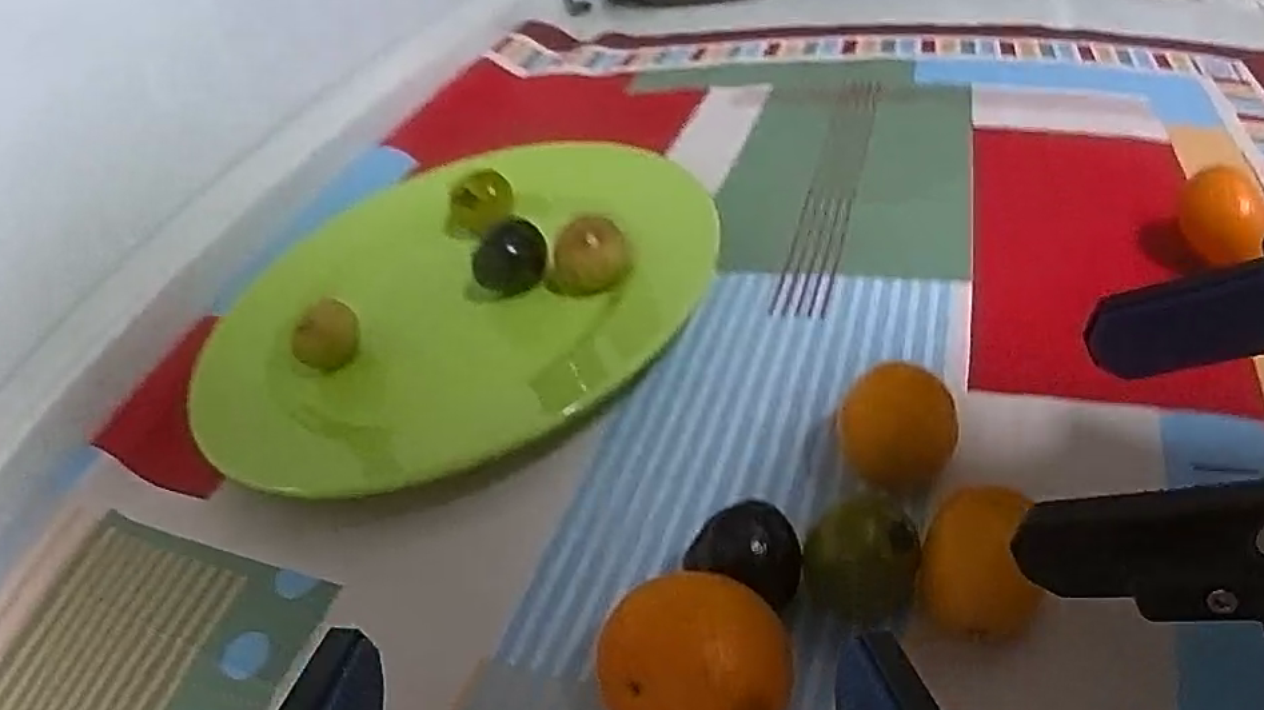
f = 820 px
How far is the large orange near (696, 673) from where the picture was taken? I need it in cm.

About 14.9 centimetres

Hey, how wide's the green fruit near (866, 547)? I need it in cm.

About 2.7 centimetres

Say how far the large orange near (696, 673) is from the green plate near (458, 378). I need it in cm.

About 16.5 centimetres

